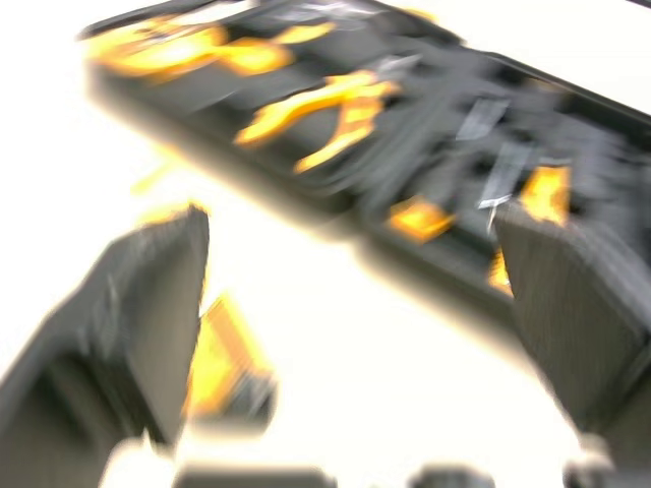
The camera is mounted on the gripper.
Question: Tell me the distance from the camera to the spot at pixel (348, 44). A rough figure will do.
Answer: 31 cm

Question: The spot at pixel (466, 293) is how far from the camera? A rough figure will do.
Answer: 18 cm

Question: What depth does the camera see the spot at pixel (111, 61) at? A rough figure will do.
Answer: 28 cm

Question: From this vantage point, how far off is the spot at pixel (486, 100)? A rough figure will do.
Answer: 30 cm

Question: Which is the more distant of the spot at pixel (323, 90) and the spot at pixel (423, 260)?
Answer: the spot at pixel (323, 90)

